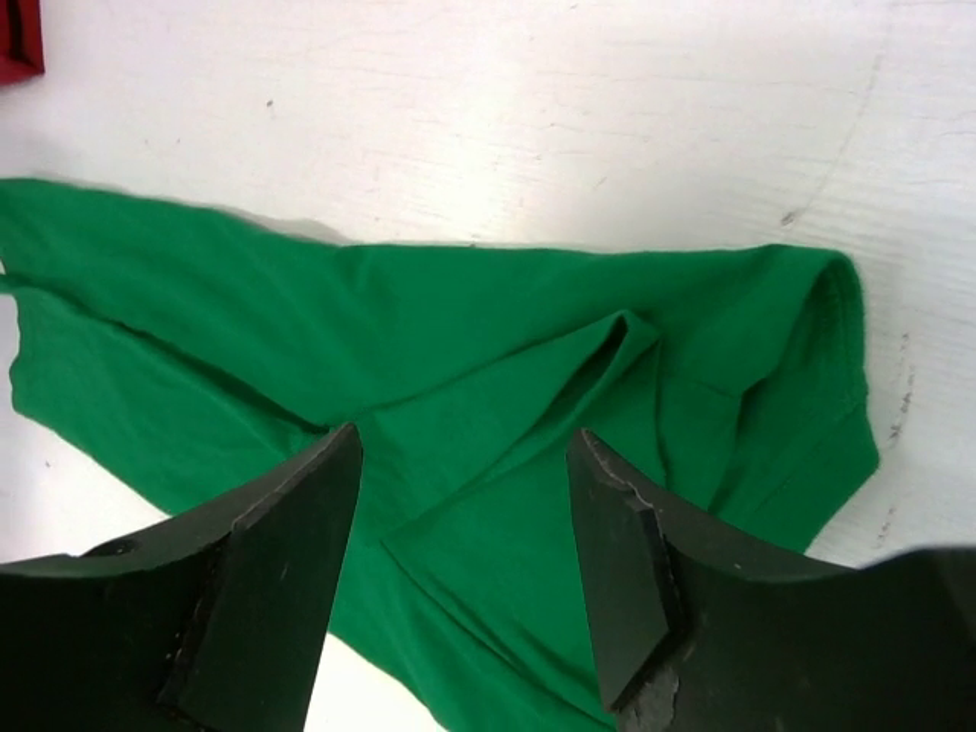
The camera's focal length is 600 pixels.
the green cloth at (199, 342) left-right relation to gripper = Left.
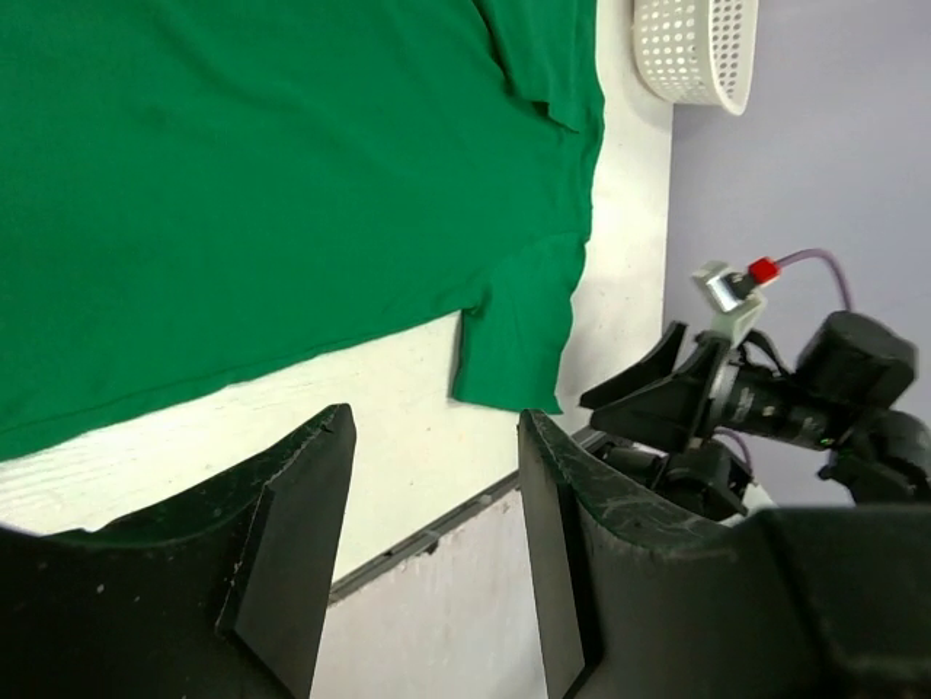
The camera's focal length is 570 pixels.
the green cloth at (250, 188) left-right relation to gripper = Left.
